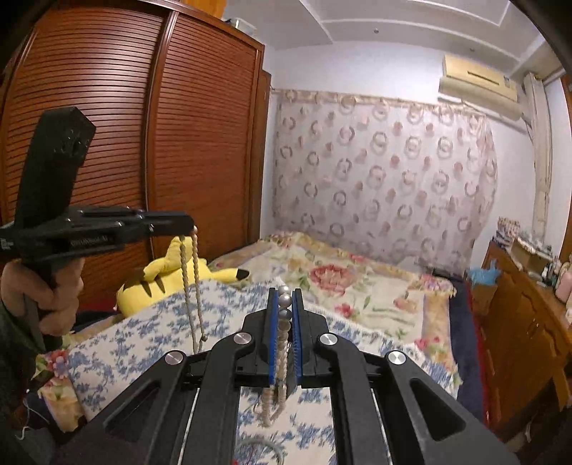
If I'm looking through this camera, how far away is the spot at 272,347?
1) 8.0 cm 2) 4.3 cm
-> 1)
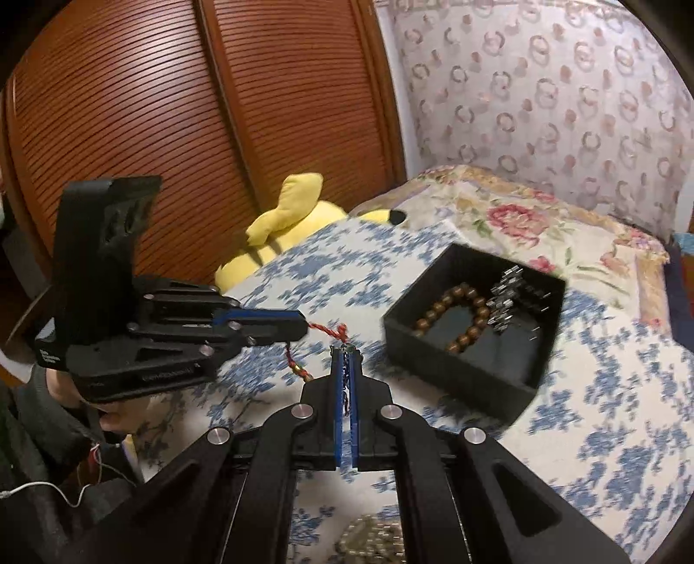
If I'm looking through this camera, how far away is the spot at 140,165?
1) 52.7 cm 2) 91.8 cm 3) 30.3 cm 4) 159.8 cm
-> 1)
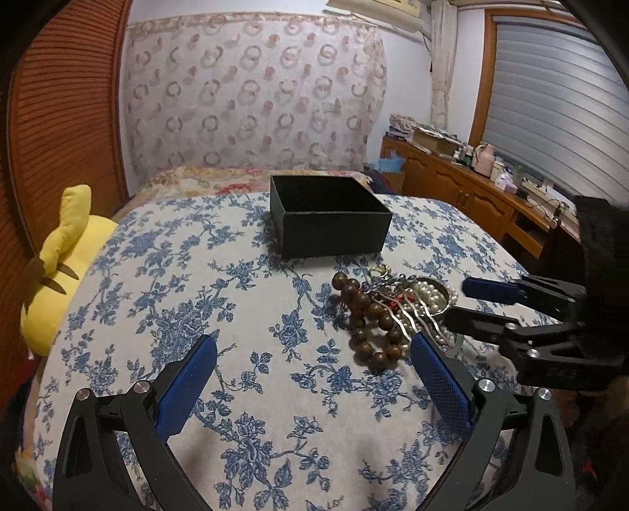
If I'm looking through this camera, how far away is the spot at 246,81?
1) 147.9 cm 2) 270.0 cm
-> 1)
